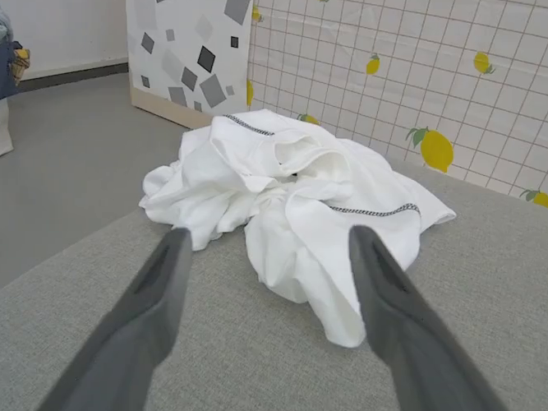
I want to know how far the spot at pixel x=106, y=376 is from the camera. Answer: 6.8 cm
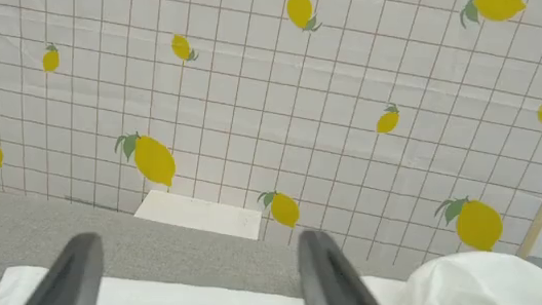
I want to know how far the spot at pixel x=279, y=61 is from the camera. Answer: 86.6 cm
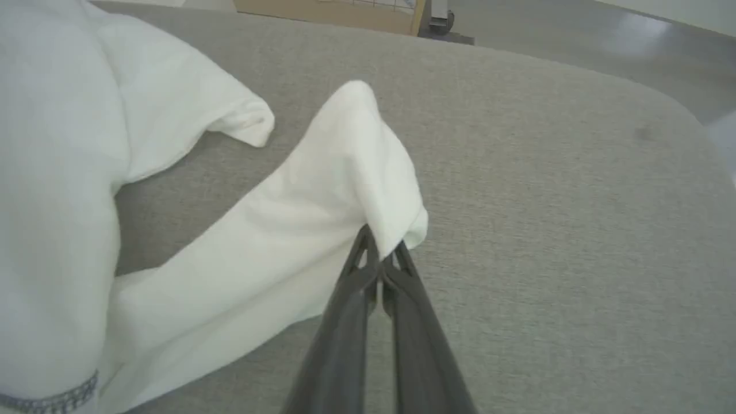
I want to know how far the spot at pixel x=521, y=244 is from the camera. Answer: 17.9 cm
